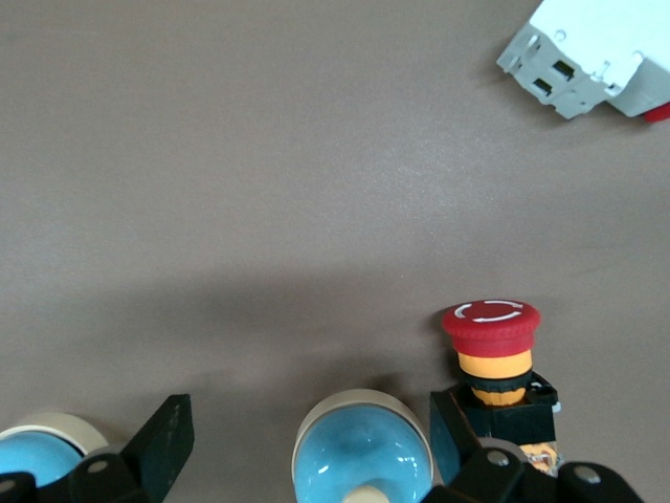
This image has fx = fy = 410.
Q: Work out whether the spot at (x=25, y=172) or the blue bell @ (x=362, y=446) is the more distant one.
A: It would be the spot at (x=25, y=172).
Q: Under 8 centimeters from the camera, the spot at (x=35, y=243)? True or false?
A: false
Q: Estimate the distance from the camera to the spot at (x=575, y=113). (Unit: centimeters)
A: 17.5 centimeters or so.
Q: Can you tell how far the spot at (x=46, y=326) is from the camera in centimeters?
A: The camera is 19.2 centimeters from the spot at (x=46, y=326).
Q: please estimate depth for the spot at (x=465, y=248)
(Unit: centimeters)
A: 18.5 centimeters, roughly.
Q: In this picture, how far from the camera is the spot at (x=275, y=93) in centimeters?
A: Depth: 18.5 centimeters.
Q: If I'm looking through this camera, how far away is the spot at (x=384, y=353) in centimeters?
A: It's 18.8 centimeters away.
